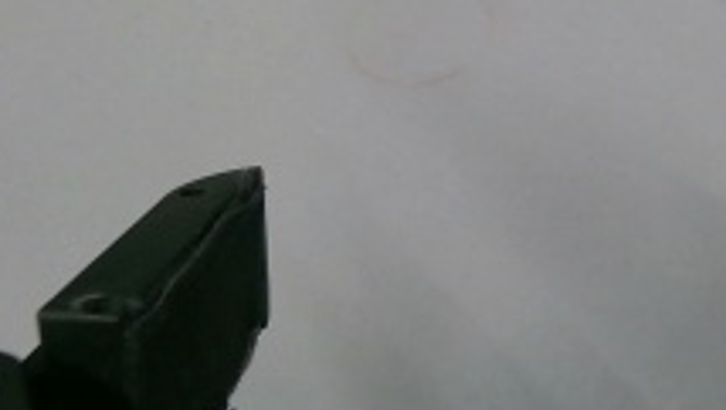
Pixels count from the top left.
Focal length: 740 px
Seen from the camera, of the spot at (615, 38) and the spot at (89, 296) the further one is the spot at (615, 38).
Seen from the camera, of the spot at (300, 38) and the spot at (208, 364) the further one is the spot at (300, 38).
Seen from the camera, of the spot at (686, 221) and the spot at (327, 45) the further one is the spot at (327, 45).
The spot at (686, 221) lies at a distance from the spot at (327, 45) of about 4 inches.
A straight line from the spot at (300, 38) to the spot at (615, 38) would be 3 inches long.
